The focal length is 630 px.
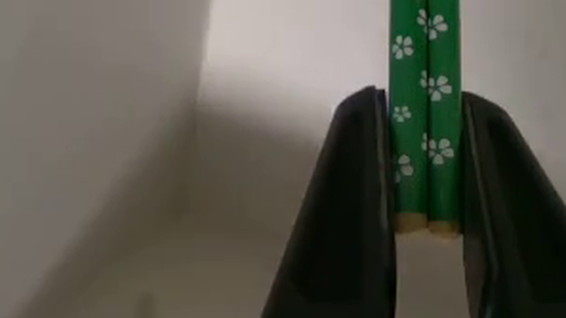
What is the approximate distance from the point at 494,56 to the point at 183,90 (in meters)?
0.145

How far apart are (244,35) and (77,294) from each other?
5.30 inches

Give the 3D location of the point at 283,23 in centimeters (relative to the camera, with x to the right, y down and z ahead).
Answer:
(0.0, -6.3, 29.2)

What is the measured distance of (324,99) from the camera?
29.4 cm

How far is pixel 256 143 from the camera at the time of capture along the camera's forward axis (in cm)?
31.5

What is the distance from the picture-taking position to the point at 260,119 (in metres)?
0.311

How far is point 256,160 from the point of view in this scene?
31.6cm

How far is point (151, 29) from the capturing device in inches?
10.37

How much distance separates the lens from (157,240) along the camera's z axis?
290 millimetres

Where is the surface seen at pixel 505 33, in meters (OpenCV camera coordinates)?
(0.097, -0.055, 0.259)

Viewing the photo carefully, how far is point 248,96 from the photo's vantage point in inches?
12.17

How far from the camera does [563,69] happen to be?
0.259 meters

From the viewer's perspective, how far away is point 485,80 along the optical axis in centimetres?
26.7

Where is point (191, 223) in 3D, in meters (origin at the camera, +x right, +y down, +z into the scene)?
(-0.042, 0.030, 0.304)
